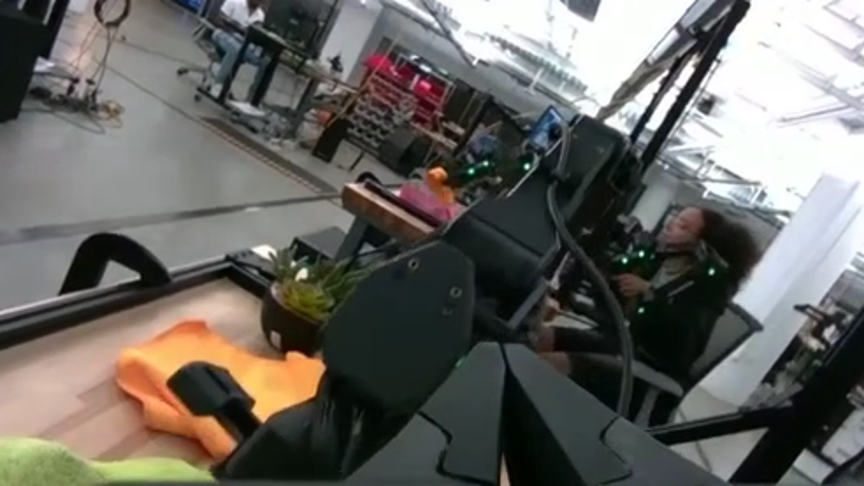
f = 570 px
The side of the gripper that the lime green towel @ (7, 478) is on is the left.
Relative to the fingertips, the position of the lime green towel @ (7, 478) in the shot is lower.
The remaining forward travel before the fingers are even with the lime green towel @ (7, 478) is 0.15 m.
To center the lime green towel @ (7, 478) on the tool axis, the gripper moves 0.26 m left and 0.16 m down.
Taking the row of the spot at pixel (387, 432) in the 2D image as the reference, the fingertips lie above it.
